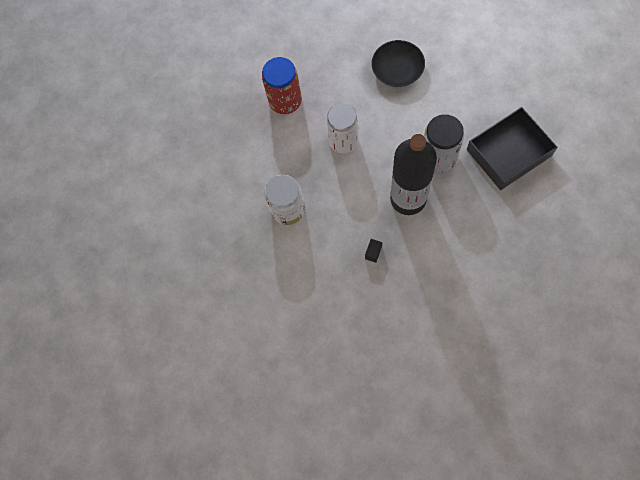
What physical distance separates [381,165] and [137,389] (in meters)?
0.78

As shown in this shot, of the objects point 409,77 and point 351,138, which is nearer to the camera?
point 351,138

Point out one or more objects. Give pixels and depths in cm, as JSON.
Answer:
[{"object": "jar", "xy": [281, 85], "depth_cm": 154.3}, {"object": "tray", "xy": [511, 148], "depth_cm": 160.0}]

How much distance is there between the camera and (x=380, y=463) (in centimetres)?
140.5

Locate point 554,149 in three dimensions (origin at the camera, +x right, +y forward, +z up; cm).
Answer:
(55.1, 154.3, 21.3)

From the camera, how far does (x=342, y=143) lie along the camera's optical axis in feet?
5.15

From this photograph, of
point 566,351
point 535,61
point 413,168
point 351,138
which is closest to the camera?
point 413,168

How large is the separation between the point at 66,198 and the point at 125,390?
0.51 metres

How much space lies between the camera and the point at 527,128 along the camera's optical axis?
1.61 metres

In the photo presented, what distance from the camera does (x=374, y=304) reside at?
151.0cm

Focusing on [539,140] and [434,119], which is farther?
[539,140]

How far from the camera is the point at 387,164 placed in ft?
5.29

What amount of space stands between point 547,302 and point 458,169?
1.236 feet

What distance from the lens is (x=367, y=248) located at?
4.964 ft

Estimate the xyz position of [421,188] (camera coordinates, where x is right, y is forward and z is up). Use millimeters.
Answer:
(219, 1416, 111)

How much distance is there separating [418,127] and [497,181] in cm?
24.0

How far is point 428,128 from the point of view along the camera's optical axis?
58.18 inches

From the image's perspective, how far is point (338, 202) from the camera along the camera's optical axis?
62.64 inches
